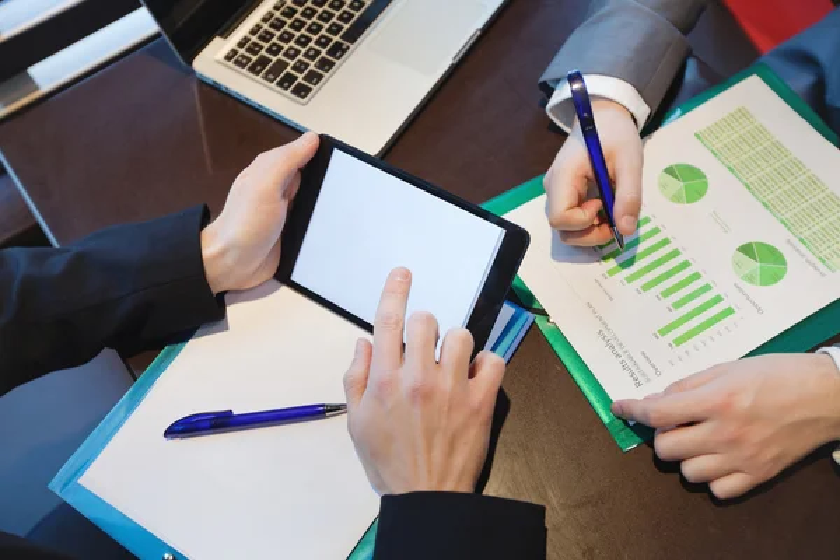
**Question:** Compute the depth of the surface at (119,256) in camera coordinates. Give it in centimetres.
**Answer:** Estimated at 75.0 centimetres.

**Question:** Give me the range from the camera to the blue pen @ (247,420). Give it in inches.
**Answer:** Roughly 28.4 inches from the viewpoint.

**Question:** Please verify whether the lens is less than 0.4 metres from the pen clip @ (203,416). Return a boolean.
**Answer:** false

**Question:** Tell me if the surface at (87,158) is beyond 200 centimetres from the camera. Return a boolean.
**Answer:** false

